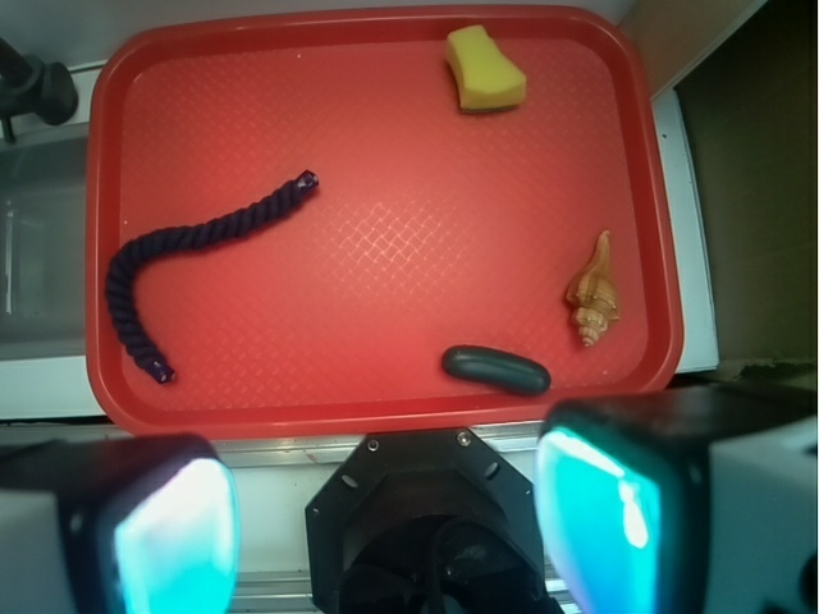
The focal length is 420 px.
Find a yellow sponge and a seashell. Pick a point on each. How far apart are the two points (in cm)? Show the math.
Yellow sponge: at (485, 70), depth ≈ 28.4 cm
Seashell: at (591, 292), depth ≈ 27.7 cm
Offset in the image plane ≈ 16.8 cm
Depth offset = 28.4 - 27.7 = 0.7 cm
Total distance = √(offset in the image plane² + depth offset²) = √(16.8² + 0.7²) = 16.8 cm
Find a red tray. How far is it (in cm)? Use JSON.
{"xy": [385, 403], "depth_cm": 27.7}
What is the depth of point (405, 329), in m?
0.28
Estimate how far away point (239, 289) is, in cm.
28.4
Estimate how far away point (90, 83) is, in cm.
29.7
